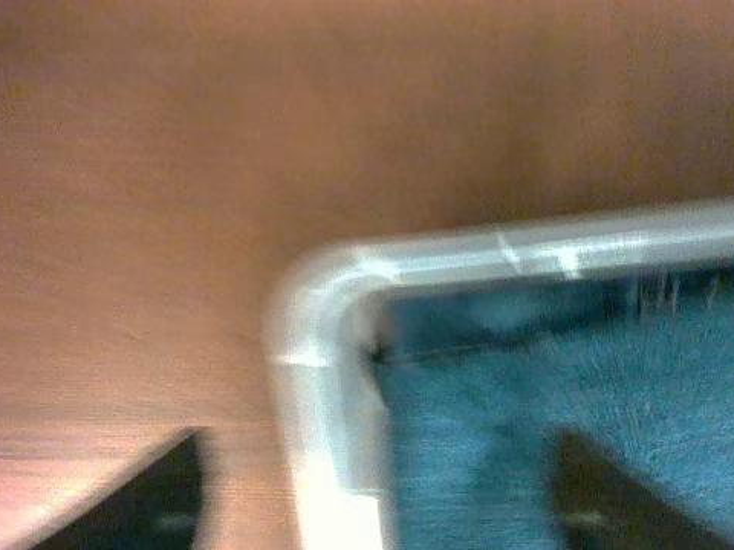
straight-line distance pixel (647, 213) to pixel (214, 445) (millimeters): 286
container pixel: (329, 306)
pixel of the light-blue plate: not in the image
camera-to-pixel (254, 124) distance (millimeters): 288
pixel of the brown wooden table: (77, 229)
